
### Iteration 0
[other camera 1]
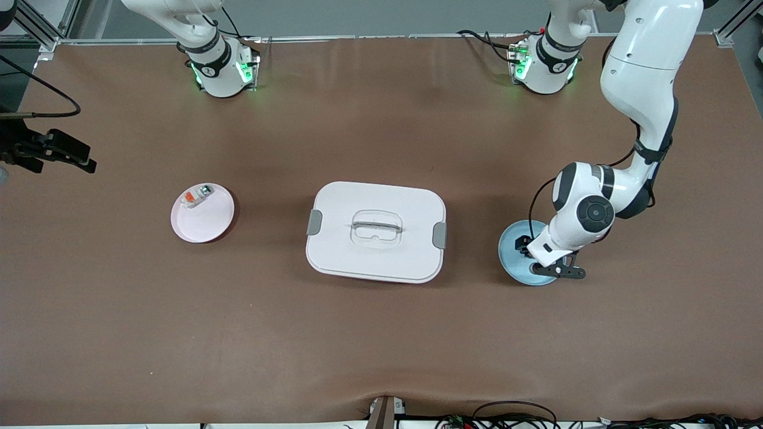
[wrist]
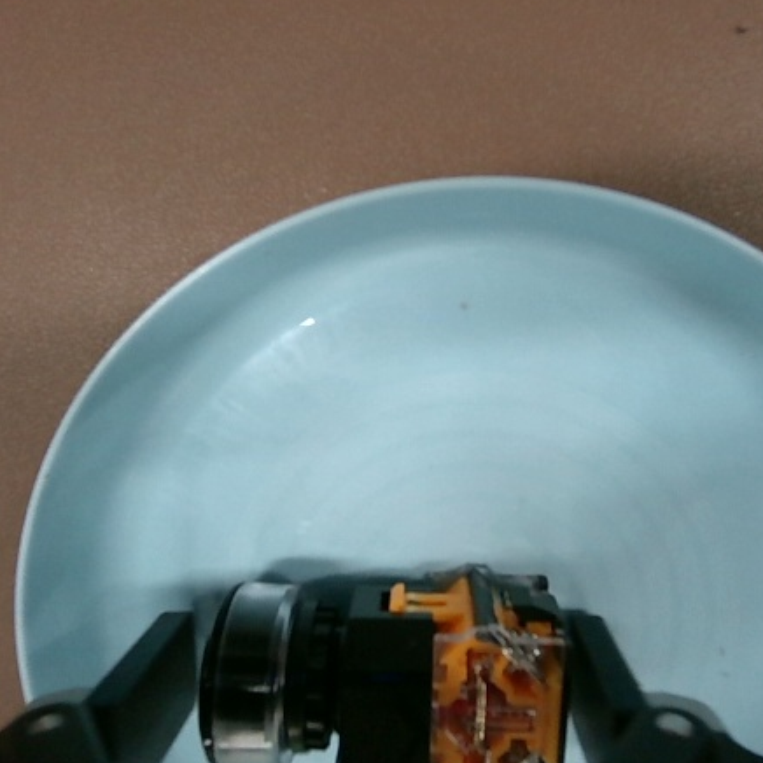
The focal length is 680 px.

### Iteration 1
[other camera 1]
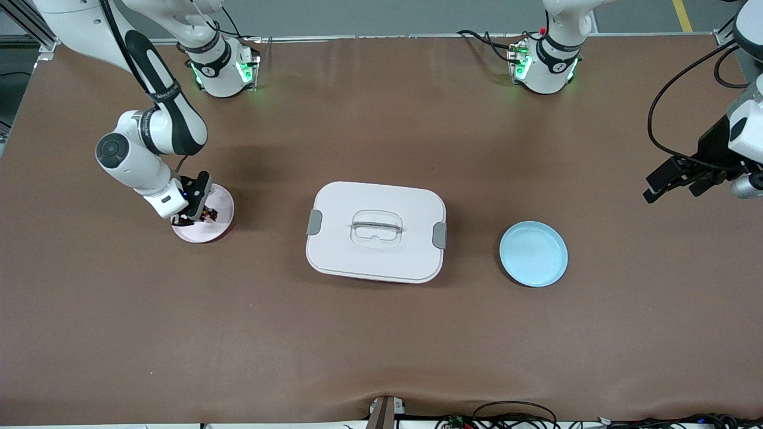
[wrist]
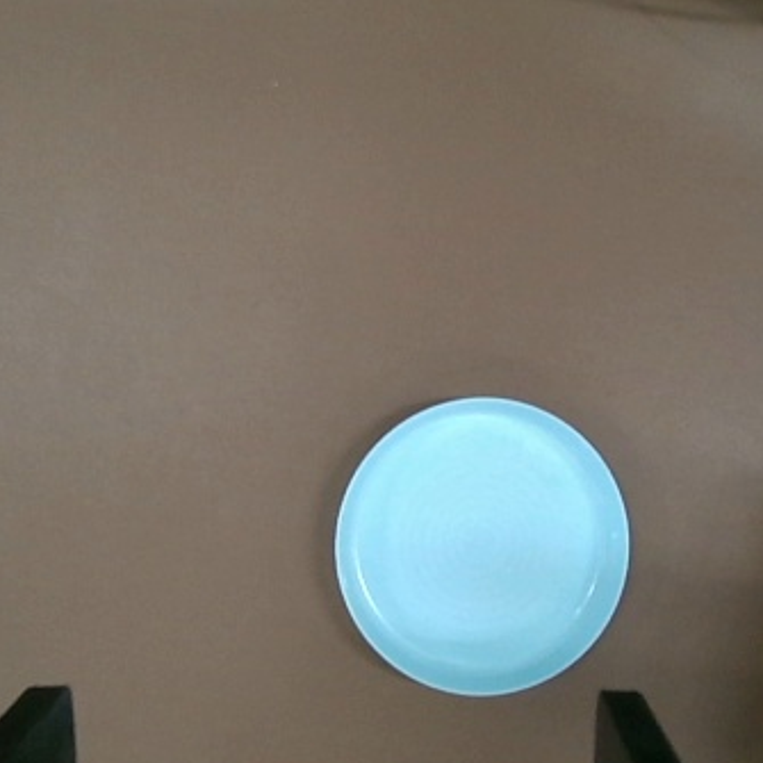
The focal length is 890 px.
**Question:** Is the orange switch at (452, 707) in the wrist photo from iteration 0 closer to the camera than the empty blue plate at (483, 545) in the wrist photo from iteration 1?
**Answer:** yes

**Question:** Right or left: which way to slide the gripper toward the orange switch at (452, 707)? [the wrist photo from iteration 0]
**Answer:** right

